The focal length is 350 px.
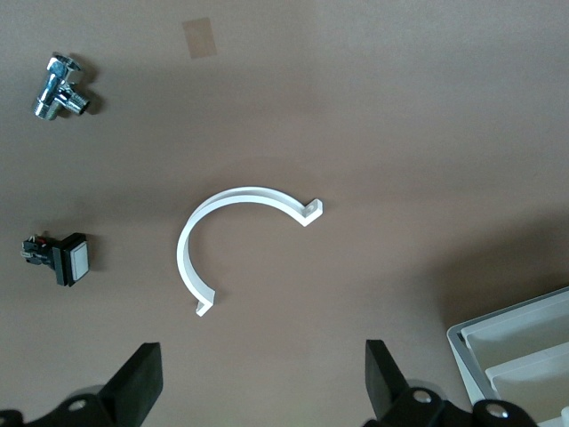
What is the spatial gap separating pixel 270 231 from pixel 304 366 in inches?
8.91

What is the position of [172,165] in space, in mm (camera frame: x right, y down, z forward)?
(-115, -52, 346)

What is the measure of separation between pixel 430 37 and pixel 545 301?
362 mm

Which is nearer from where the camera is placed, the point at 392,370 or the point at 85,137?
the point at 392,370

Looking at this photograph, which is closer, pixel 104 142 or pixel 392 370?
pixel 392 370

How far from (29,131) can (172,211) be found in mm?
150

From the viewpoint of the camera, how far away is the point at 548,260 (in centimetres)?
42.5

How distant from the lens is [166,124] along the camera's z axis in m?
0.327

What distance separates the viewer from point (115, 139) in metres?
0.331

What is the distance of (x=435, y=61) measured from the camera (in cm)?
31.4

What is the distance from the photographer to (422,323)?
0.463m

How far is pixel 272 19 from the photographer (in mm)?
292

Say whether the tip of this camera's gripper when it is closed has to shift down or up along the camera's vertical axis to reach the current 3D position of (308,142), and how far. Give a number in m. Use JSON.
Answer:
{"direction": "up", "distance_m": 0.136}

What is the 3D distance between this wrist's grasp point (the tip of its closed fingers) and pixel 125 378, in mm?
65

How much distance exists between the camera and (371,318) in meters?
0.454

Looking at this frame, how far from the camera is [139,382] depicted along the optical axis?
12.7cm

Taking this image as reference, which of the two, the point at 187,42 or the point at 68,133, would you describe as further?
the point at 68,133

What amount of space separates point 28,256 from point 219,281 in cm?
20.4

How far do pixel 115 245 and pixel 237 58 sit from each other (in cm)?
24.2

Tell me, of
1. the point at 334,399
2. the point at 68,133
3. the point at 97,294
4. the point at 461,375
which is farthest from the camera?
the point at 334,399

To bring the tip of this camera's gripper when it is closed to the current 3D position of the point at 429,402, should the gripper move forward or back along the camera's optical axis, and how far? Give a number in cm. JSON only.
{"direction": "back", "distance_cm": 6.4}

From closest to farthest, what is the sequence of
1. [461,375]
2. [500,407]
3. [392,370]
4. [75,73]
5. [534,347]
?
[500,407]
[392,370]
[75,73]
[534,347]
[461,375]

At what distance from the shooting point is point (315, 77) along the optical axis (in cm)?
31.5

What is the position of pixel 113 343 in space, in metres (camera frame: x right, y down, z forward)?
(-0.229, 0.167, 0.451)

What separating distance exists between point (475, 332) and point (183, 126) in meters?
0.436

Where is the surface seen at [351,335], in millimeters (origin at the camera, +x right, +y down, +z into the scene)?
(87, 160, 466)

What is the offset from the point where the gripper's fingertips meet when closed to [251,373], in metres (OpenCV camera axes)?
(-0.041, 0.160, 0.325)
